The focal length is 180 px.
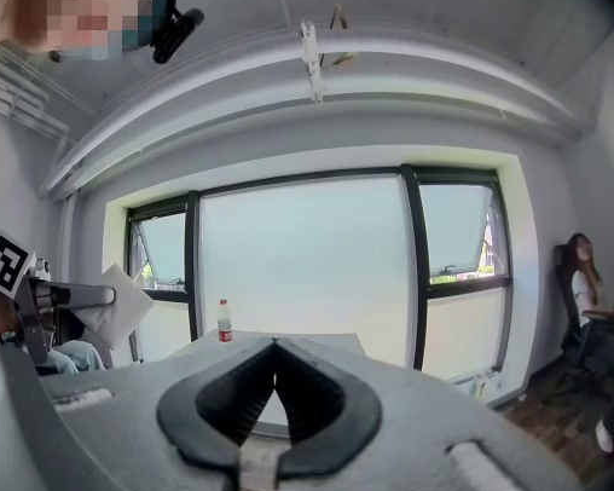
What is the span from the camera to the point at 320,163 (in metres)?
1.161

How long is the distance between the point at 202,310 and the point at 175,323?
14.06 inches

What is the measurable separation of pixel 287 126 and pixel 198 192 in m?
0.905

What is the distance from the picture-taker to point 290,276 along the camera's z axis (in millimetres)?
1287

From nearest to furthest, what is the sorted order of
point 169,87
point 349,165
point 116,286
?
point 116,286, point 169,87, point 349,165

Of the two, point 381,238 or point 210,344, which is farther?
point 381,238

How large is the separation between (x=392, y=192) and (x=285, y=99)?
95.7 centimetres

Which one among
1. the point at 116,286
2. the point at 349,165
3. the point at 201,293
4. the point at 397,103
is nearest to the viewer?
the point at 116,286

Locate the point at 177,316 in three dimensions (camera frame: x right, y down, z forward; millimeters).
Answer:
(-1137, 643, 1311)

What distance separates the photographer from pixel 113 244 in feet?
3.938

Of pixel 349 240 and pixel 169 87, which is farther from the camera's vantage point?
pixel 349 240

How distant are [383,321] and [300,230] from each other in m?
0.878

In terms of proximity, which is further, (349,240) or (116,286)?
(349,240)

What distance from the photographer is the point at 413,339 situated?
113.9 cm

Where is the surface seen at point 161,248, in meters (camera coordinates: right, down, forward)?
(-1.387, 0.030, 1.415)

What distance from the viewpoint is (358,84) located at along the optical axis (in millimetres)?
745

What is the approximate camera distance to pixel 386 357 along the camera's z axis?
119.7 cm

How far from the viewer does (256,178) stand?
1.278 m

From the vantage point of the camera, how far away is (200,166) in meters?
1.047

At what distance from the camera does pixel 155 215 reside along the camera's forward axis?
1.370 metres

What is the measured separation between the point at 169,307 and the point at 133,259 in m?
0.731

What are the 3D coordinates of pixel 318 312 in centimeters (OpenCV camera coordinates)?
(8.8, 47.1, 125.3)

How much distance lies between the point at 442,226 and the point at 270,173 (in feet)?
4.540
